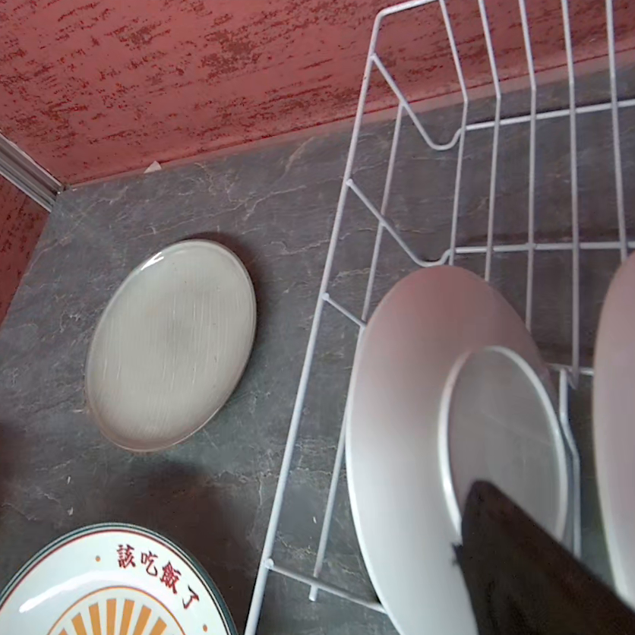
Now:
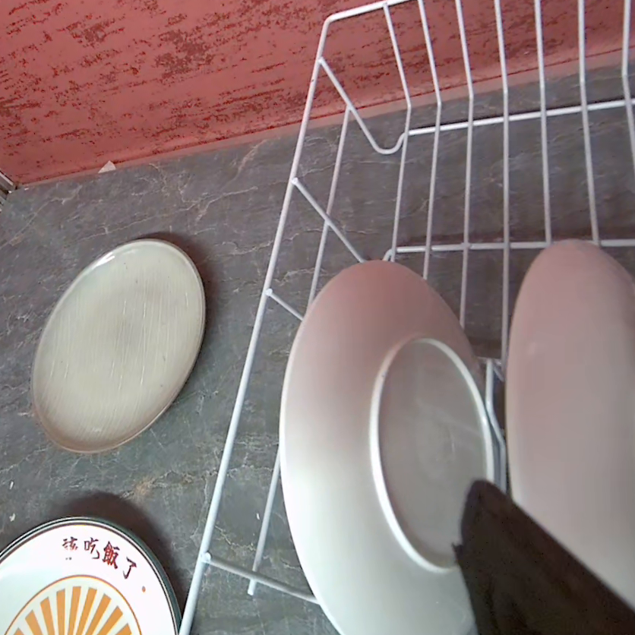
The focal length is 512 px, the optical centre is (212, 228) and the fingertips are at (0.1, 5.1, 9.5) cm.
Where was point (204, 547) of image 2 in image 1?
[267, 548]
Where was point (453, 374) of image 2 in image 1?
[523, 384]
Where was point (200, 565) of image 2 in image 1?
[262, 566]
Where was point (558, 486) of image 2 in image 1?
out of view
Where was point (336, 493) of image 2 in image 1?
[403, 500]
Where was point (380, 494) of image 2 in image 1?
[450, 504]
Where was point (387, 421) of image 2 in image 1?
[455, 431]
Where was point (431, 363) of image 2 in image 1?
[501, 372]
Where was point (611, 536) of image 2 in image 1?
out of view
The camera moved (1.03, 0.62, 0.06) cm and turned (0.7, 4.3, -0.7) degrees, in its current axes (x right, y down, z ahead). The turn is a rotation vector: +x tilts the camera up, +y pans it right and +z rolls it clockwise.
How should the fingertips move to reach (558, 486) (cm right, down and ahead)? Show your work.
Same point in image 1: out of view, so can't triangulate
Depth ≈ 15.7 cm
Right of the camera ≈ 10.6 cm
Down from the camera ≈ 7.4 cm
Offset = (right, down, depth) − fingertips = (10.6, 7.4, 15.7) − (0.1, 5.1, 9.5) = (10.5, 2.3, 6.2) cm
Is that point where the fingertips would close? no
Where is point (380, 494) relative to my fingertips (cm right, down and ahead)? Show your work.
Same point in image 1: (450, 504)
Lens distortion: small
Corrected for the turn = (450, 504) rotated by (-0.7, -4.3, 0.7) degrees = (403, 506)
Disparity in x = 403 − 380 = 23 px
Pixels from centre = 403 − 212 = 191 px
Depth = (focal length × move right − pixels from centre × move ahead) ÷ disparity = (512 × 1.03 − 191 × 0.06) ÷ 23 = (527.36 − 11.46) ÷ 23 = 515.9 ÷ 23 = 22.4 cm
Right of the camera ≈ 7.4 cm
Down from the camera ≈ 10.9 cm
Offset = (right, down, depth) − fingertips = (7.4, 10.9, 22.4) − (0.1, 5.1, 9.5) = (7.3, 5.8, 12.9) cm
Is that point where the fingertips would close? no
